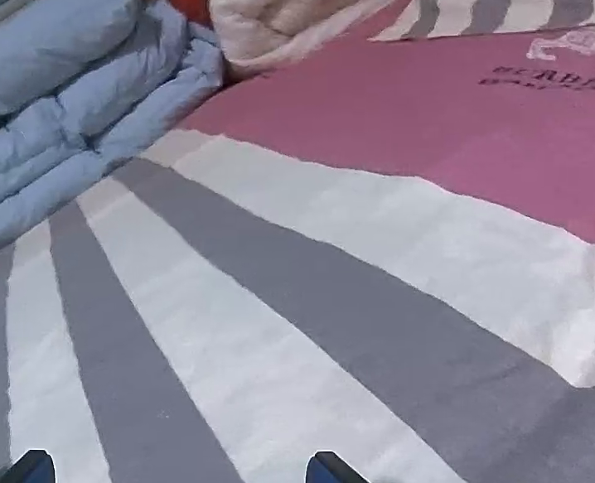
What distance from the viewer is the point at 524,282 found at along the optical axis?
237mm

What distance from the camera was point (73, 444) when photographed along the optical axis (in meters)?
0.283

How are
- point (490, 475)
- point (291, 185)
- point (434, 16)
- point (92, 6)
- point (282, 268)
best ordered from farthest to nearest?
point (92, 6)
point (434, 16)
point (291, 185)
point (282, 268)
point (490, 475)

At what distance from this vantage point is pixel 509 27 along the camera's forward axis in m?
0.535

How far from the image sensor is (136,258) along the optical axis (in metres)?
0.459

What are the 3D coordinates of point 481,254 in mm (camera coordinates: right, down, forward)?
(83, 4, 265)

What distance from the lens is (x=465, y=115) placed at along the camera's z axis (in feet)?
1.333

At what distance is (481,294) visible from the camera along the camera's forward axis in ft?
0.799

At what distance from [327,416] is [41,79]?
2.363 feet

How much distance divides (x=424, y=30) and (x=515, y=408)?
0.541 meters

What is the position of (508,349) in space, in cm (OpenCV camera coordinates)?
(7.7, 3.6, 20.9)

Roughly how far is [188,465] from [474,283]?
0.140 m

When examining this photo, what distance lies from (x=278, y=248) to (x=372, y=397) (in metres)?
0.155

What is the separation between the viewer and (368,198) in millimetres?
364

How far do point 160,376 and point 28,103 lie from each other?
0.639 meters

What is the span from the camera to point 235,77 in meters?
0.896

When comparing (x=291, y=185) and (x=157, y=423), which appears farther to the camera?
(x=291, y=185)

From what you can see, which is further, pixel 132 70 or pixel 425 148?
pixel 132 70

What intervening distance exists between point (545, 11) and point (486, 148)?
0.253m

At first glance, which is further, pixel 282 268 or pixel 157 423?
pixel 282 268

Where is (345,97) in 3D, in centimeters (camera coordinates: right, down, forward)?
(4.8, -13.5, 56.3)

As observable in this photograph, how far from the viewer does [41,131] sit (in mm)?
789

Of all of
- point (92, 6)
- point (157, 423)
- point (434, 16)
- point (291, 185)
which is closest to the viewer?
point (157, 423)
